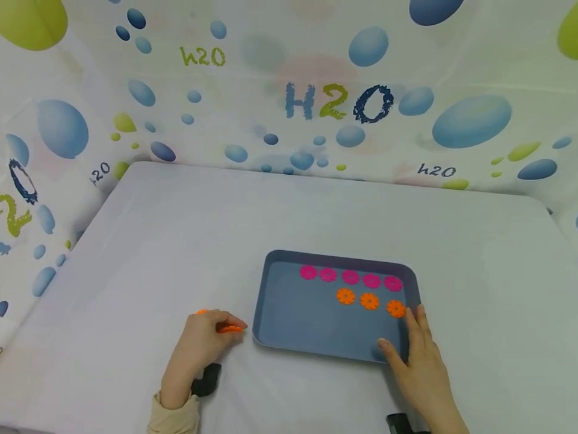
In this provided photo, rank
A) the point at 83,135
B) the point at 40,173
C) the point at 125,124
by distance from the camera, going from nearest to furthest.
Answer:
the point at 40,173, the point at 83,135, the point at 125,124

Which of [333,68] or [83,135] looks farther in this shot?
[83,135]

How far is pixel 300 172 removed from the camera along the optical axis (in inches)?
28.80

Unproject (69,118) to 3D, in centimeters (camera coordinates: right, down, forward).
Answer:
(-43.7, -21.7, 53.9)

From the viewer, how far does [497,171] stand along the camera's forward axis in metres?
0.681

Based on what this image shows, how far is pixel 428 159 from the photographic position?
67.3 centimetres

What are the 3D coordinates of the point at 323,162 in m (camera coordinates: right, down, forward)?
(0.081, -0.145, 0.698)

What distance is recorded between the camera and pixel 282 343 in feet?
1.543

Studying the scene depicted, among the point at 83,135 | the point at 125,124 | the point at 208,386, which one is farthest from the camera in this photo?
the point at 125,124

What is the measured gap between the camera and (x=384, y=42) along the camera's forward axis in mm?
459

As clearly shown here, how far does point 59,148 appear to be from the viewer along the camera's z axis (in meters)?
0.529

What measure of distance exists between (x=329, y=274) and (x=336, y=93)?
1.234 feet

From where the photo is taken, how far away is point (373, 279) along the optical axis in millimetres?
560

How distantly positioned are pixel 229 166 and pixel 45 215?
0.401m

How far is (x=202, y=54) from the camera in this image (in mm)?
491

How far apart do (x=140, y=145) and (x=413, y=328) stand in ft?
2.429

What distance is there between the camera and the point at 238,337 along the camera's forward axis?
0.450 m

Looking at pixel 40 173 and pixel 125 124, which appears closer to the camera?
pixel 40 173

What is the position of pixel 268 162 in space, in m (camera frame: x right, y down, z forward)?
(-0.053, -0.151, 0.712)

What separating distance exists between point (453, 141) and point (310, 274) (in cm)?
42.2

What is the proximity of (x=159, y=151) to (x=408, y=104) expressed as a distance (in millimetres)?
572

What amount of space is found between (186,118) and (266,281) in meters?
0.418
